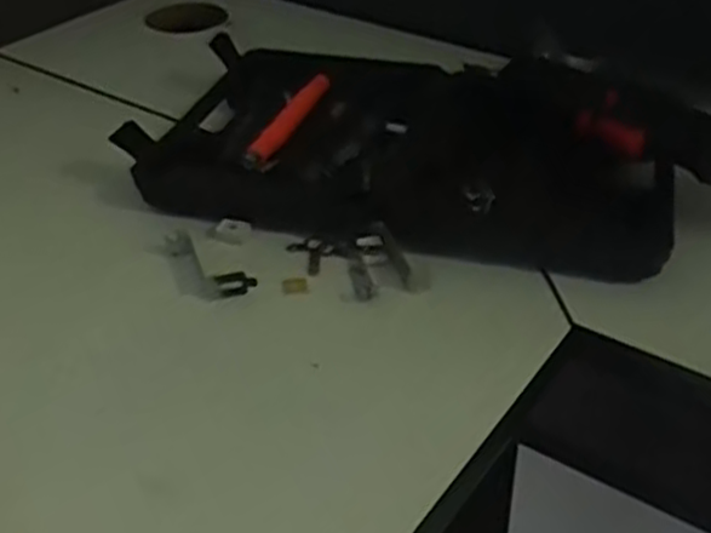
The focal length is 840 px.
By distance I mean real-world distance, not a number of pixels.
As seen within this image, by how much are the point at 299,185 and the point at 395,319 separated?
5.71 inches

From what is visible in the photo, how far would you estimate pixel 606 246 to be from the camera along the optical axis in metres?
0.506

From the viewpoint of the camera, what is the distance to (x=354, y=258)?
0.512 m

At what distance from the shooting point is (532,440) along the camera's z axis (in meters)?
0.573

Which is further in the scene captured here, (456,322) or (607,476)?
(607,476)

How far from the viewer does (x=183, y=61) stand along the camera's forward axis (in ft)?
2.248

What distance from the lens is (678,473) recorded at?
0.494m

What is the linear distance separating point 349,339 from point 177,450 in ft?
0.356

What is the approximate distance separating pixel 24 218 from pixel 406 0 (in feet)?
2.018

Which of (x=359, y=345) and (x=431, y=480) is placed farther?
(x=359, y=345)

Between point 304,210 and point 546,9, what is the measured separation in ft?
1.359

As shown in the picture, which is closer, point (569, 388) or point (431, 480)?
point (431, 480)

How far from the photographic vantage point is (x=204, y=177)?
1.881 ft

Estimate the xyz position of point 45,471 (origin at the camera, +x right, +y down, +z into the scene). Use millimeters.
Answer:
(-141, 93, 388)

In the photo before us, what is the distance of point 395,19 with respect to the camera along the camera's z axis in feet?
3.484

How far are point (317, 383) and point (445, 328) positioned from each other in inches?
3.08

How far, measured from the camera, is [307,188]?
1.864 ft

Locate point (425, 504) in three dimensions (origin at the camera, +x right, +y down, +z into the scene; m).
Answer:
(0.031, 0.106, 0.375)

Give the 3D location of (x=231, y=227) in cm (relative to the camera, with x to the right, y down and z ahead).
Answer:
(-7.8, -2.5, 53.4)

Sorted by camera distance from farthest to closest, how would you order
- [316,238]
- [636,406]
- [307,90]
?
[307,90] → [316,238] → [636,406]

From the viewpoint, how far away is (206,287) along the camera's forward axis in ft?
1.595

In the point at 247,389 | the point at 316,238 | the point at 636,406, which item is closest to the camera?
the point at 247,389

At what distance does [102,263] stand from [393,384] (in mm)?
208
